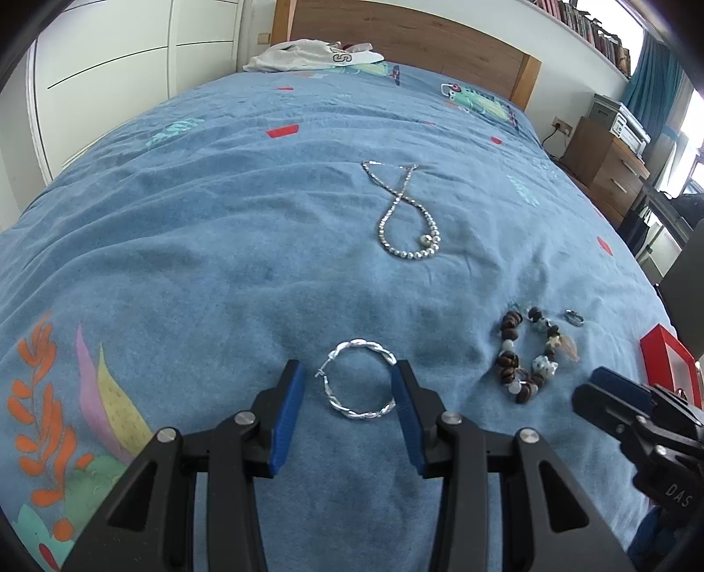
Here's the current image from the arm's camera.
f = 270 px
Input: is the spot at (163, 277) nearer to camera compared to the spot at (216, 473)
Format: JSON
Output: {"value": false}
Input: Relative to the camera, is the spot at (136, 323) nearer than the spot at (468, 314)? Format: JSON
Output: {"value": true}
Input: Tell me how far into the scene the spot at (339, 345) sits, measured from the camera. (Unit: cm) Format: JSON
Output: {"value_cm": 12.7}
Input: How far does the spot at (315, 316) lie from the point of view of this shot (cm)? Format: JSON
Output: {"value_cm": 13.4}
